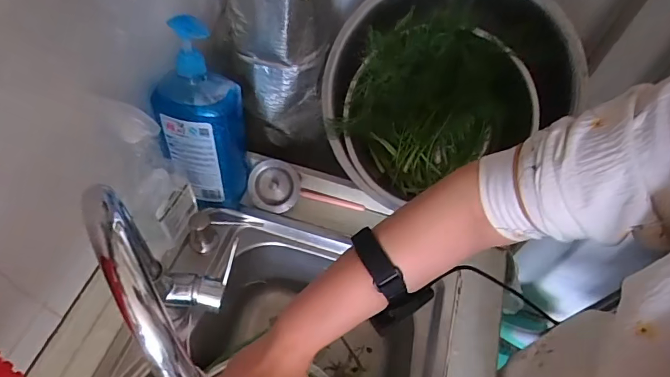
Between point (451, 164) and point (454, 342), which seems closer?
point (454, 342)

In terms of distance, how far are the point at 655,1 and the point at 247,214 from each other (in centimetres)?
66.3

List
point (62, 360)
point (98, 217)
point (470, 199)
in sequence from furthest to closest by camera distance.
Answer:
point (62, 360)
point (470, 199)
point (98, 217)

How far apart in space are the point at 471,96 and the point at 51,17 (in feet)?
1.78

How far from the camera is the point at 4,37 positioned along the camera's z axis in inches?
17.04

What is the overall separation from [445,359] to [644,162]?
403mm

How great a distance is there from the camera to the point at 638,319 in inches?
10.77

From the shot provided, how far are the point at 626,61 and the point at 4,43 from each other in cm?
83.3

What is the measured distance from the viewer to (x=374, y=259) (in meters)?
0.40

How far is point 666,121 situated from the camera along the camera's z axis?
265 millimetres

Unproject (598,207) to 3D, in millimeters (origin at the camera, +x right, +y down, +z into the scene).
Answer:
(186, 13, 305)

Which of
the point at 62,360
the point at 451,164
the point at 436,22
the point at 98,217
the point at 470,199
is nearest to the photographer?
the point at 98,217

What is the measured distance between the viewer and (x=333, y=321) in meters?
0.40

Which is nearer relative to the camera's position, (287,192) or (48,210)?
(48,210)

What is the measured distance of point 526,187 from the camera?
0.34m

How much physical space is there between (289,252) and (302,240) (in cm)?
3.0

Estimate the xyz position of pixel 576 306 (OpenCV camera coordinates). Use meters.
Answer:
(0.730, 0.356, 1.303)

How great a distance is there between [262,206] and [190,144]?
165 mm

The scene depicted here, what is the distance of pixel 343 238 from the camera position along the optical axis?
0.68 m

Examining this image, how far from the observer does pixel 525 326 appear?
3.878 feet

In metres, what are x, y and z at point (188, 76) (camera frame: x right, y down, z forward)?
(-0.179, -0.137, 0.527)

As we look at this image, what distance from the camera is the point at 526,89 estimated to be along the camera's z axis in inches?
24.65

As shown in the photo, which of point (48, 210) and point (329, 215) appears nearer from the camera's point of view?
point (48, 210)
